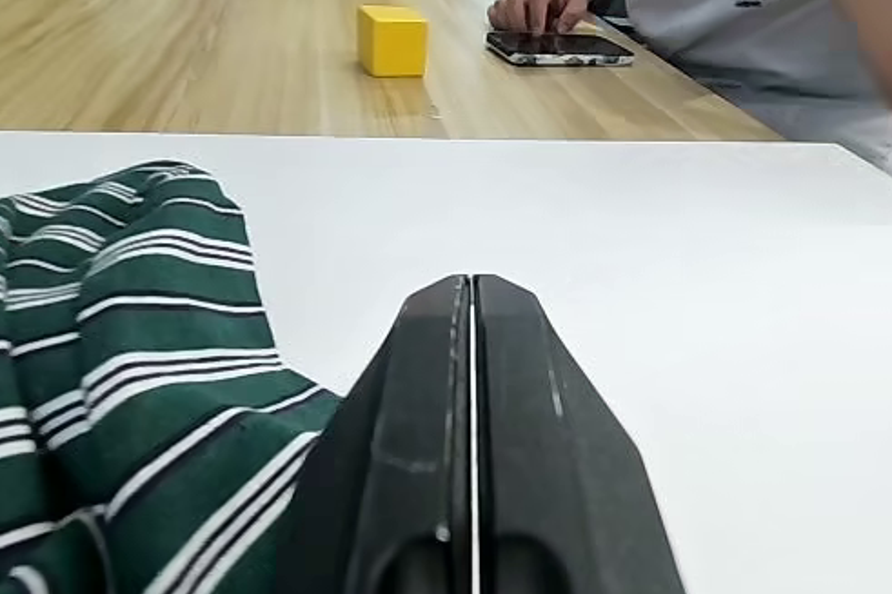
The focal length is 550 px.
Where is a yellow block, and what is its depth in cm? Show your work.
Pixel: (395, 39)
Endpoints: (358, 41), (427, 41)
Apparent size = 427 - 358 = 69 px
Real size ≈ 5.1 cm
Depth = focal length * real size / apparent size = 550 * 5.1 / 69 = 40.7 cm
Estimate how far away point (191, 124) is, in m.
0.32
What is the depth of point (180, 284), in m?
0.16
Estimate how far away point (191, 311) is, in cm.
15.2
